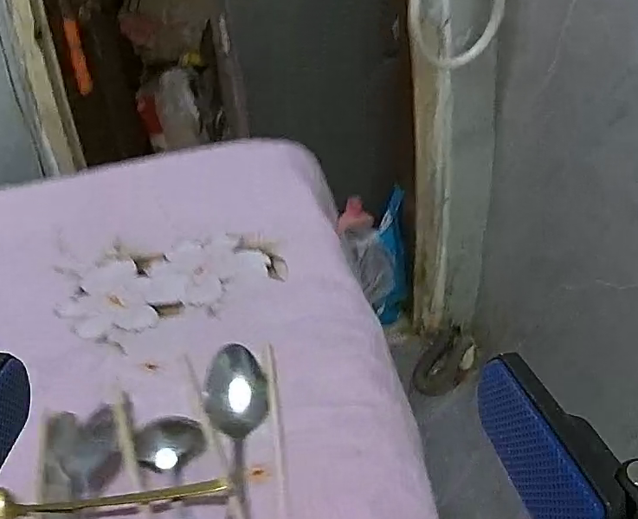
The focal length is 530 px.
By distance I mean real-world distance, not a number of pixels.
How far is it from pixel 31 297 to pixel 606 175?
2.367 feet

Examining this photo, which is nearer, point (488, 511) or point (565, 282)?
point (565, 282)

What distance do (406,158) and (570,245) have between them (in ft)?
1.570

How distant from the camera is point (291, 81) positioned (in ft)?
4.107

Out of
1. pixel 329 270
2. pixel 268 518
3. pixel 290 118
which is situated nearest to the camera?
pixel 268 518

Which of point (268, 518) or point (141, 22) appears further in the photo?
point (141, 22)

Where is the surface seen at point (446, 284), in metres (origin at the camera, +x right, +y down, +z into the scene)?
(0.300, 0.062, 1.229)

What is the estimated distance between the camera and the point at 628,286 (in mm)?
662

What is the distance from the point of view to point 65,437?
0.286 meters

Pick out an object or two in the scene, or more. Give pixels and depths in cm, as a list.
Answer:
- silver spoons (235, 399): 29.7 cm

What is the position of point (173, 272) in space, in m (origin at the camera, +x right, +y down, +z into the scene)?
(-0.119, 0.012, 0.427)

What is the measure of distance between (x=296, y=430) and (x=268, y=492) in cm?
4.3

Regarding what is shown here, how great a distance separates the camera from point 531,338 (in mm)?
1003

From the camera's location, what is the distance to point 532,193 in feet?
2.951

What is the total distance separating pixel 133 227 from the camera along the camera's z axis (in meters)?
0.486

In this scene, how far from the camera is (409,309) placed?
1.398 meters

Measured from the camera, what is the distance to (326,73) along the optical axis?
126.4cm

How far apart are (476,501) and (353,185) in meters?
0.883
